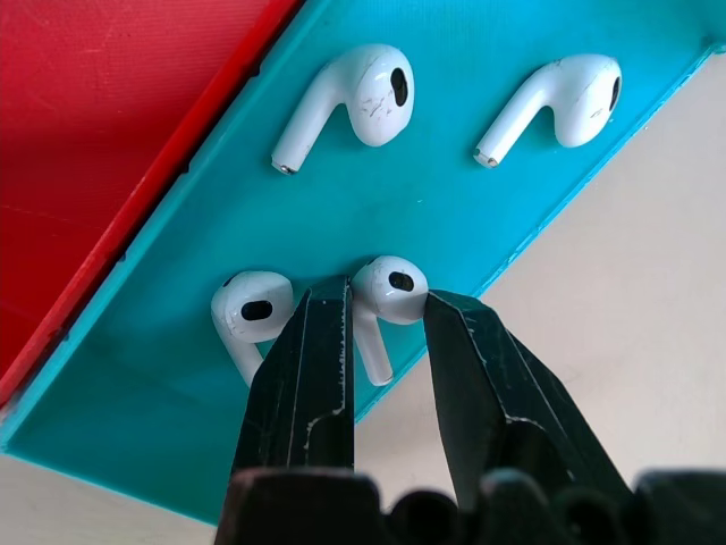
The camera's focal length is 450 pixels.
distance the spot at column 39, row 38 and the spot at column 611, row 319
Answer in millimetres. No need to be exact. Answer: The 3D distance between the spot at column 39, row 38 and the spot at column 611, row 319 comes to 144 millimeters.
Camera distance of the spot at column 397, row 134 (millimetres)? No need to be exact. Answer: From where the picture was taken, the spot at column 397, row 134 is about 88 millimeters away.
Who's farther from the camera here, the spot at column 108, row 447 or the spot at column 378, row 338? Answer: When the spot at column 108, row 447 and the spot at column 378, row 338 are compared by camera distance, the farther is the spot at column 378, row 338.
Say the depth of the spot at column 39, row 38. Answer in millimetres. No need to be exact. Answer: The spot at column 39, row 38 sits 76 millimeters from the camera.
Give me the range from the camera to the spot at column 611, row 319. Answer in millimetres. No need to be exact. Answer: The spot at column 611, row 319 appears at a camera distance of 124 millimeters.
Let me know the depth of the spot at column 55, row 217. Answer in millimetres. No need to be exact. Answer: The depth at the spot at column 55, row 217 is 86 millimeters.
